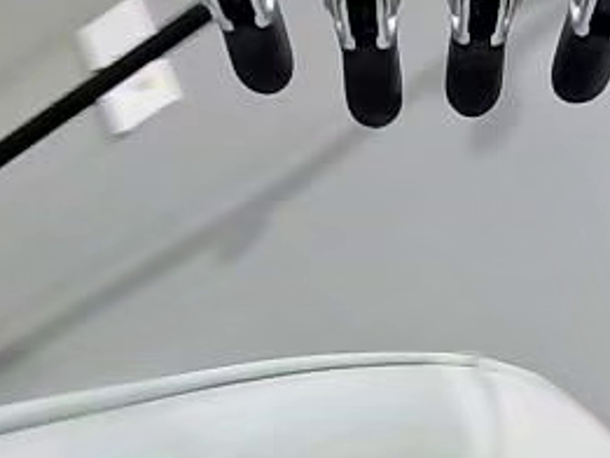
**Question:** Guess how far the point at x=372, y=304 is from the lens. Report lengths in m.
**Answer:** 0.61 m

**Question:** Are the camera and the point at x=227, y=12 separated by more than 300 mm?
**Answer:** No

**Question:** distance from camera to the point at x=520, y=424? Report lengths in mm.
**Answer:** 220 mm

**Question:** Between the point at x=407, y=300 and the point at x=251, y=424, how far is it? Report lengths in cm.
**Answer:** 42 cm

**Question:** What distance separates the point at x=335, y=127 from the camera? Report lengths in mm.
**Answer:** 682 mm

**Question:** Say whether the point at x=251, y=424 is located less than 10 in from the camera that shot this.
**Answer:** Yes

